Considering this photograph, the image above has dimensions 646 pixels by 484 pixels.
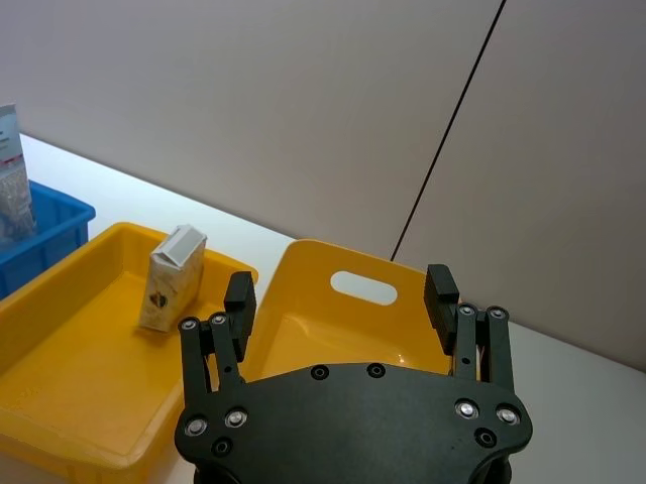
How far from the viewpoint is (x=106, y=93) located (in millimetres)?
635

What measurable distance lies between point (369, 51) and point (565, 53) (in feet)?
0.756

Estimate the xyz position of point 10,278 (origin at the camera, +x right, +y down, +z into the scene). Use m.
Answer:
(-0.312, 0.037, 0.392)

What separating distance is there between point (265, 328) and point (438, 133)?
1.125 ft

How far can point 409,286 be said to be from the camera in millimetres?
469

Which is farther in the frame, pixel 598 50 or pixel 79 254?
pixel 598 50

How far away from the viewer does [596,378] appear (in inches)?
22.77

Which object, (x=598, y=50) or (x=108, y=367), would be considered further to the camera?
(x=598, y=50)

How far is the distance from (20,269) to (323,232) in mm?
405

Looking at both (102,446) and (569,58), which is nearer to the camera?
(102,446)

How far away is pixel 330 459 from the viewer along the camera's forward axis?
9.7cm

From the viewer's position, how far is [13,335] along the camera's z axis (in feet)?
1.142

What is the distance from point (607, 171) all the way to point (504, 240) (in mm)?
155

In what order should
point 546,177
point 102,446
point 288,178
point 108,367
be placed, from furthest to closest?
point 288,178, point 546,177, point 108,367, point 102,446

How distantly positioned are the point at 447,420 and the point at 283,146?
54.4cm

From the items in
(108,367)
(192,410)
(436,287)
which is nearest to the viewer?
(192,410)

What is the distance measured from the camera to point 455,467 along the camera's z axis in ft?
0.307

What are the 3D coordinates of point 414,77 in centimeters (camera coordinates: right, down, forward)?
(11.8, -21.4, 51.2)

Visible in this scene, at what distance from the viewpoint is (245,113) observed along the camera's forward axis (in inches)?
23.34

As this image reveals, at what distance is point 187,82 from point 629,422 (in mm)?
778

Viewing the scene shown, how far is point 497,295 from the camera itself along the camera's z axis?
636 mm

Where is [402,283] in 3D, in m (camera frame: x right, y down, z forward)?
(0.093, 0.049, 0.468)

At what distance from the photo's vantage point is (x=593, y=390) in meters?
0.553
